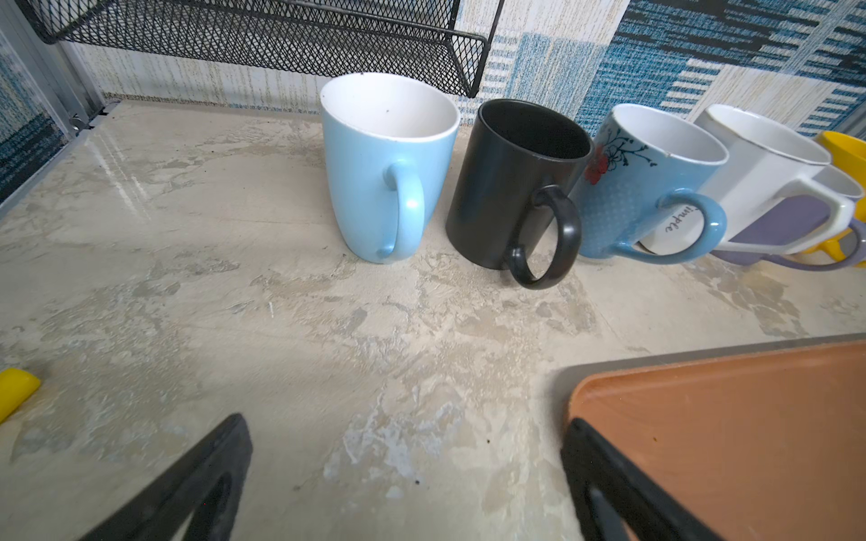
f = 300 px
What three-part shift, in the hand's frame, reaches the light blue mug at (656, 156), in centimeters? Tell me briefly.
16.1 cm to the right, 5.6 cm up and 14.3 cm forward to get there.

Is the white mug at (771, 167) right of the gripper or left of it? Tell me briefly.
Hmm, right.

If the end effector travels 10 cm straight along where it's pointed, does it stop short of the white mug at (771, 167)?
Yes

